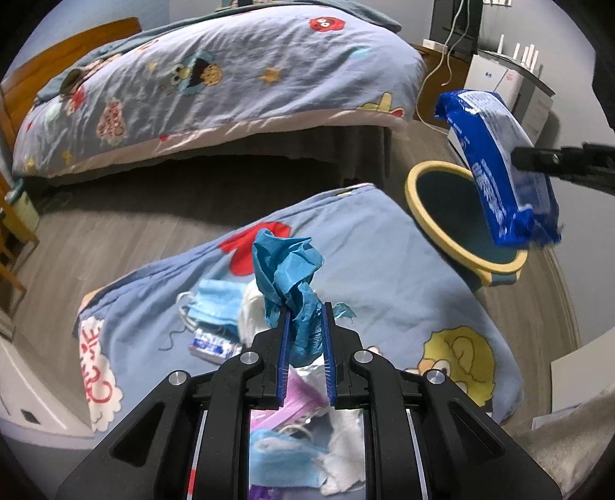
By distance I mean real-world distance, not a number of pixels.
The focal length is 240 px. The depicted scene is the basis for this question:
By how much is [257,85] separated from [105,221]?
0.704 m

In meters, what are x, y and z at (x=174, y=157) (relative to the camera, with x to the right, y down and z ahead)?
(-0.375, -0.273, 0.552)

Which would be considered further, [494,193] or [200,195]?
[200,195]

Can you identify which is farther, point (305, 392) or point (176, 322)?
point (176, 322)

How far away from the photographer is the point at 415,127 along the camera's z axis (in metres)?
1.106

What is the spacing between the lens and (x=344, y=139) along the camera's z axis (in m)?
0.486

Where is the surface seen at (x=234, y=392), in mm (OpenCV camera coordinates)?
(-22, 42, 60)

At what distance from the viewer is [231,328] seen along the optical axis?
0.213 meters

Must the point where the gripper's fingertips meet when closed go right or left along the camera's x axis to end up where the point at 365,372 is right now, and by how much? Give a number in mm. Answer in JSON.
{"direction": "right", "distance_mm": 20}

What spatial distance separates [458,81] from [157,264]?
5.145 ft

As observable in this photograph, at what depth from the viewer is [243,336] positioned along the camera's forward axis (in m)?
0.191

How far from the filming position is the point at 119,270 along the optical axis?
0.518 meters

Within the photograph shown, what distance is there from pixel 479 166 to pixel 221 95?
0.515 m

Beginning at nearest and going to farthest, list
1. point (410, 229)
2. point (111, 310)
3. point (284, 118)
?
point (111, 310), point (410, 229), point (284, 118)

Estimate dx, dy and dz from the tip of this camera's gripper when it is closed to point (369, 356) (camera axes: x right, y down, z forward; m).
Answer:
(0.022, 0.001, -0.054)

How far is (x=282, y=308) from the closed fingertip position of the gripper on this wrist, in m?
0.022

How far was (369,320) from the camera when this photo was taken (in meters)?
0.246

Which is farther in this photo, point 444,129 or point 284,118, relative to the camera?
point 444,129

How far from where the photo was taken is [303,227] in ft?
1.018

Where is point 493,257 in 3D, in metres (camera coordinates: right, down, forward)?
(0.383, 0.007, 0.378)

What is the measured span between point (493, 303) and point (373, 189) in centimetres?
50.7

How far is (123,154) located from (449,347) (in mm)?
888

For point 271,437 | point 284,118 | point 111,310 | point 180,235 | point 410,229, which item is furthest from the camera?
point 180,235

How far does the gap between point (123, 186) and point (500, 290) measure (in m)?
1.390

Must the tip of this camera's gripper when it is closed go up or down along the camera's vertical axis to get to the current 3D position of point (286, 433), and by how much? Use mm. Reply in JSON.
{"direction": "down", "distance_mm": 119}

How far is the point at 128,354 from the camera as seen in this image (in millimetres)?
198

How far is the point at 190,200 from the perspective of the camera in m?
0.671
